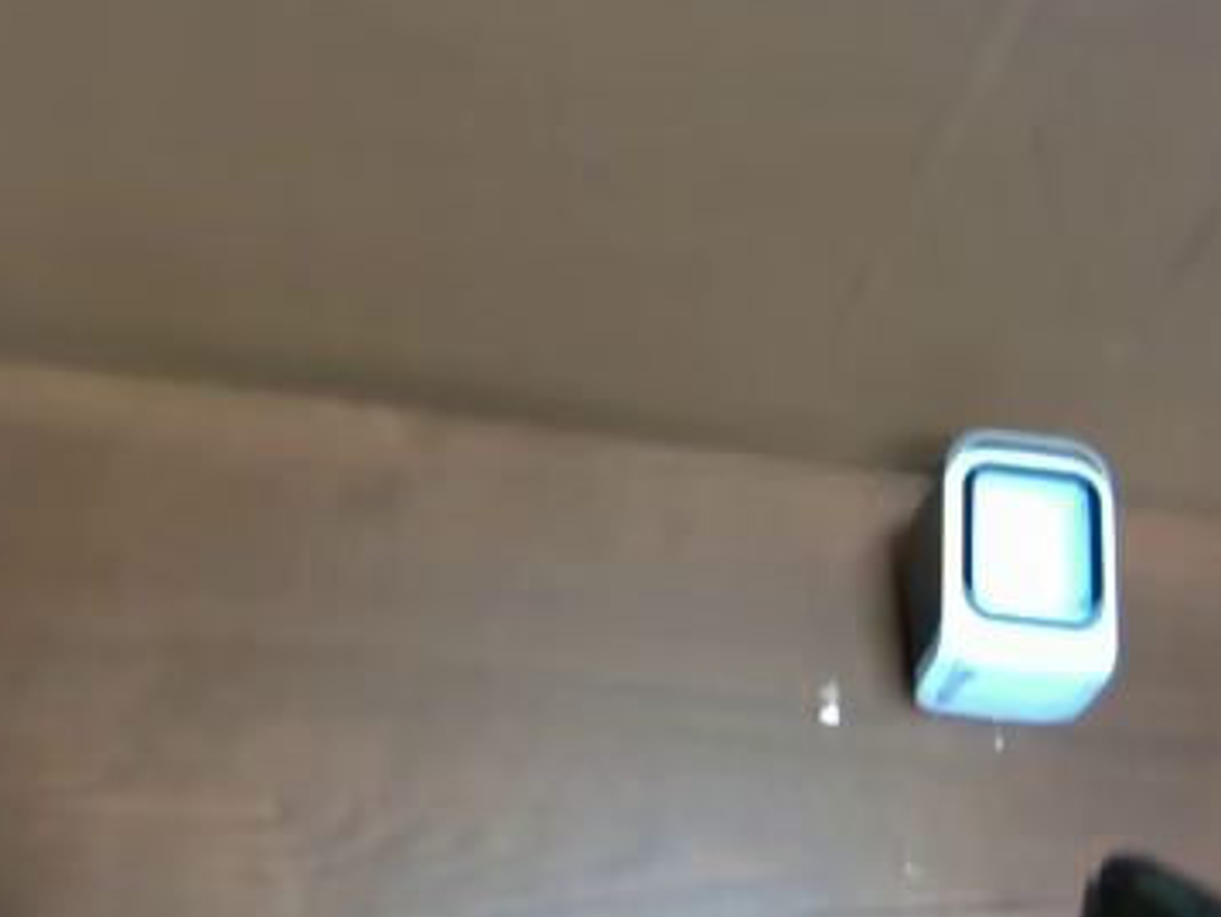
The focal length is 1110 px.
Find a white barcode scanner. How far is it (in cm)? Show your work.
Position in the image: (1014, 523)
Edges: (1011, 434), (1011, 720)
Apparent size = 720 − 434 = 286 px
Real size ≈ 14.9 cm
Depth = focal length × real size ÷ apparent size = 1110 × 14.9 ÷ 286 = 57.8 cm
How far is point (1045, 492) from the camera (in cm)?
56.7
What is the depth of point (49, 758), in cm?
54.7
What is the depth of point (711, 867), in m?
0.539
